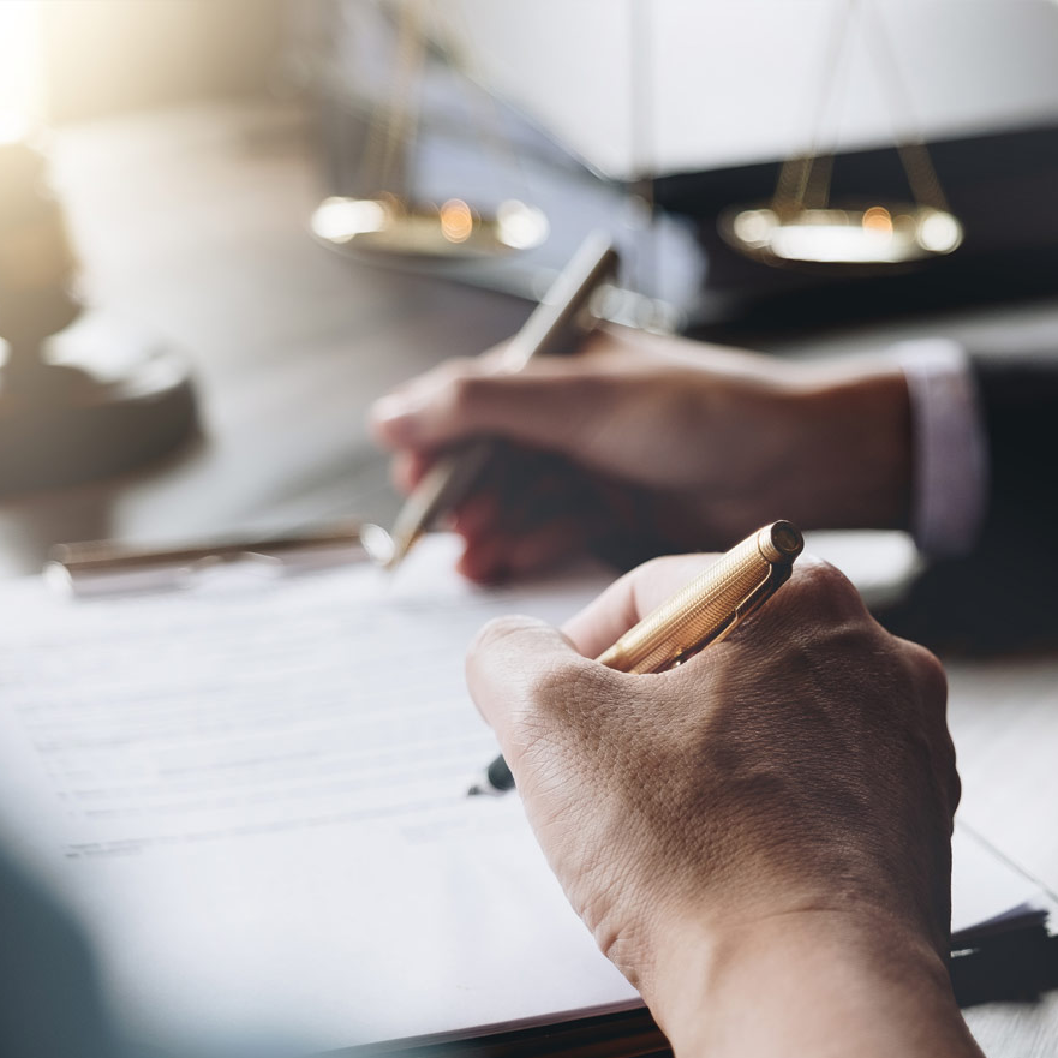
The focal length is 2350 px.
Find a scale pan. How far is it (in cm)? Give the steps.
Pixel: (842, 234)
Edges: (723, 234), (964, 234)
Size in pixels = 964 − 723 = 241 px
Real size ≈ 8.8 cm
Depth = focal length × real size ÷ size in pixels = 2350 × 8.8 ÷ 241 = 85.8 cm
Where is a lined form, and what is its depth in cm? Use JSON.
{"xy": [306, 802], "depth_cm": 55.9}
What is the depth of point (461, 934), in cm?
52.0
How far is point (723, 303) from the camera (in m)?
0.932
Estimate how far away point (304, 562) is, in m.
0.684
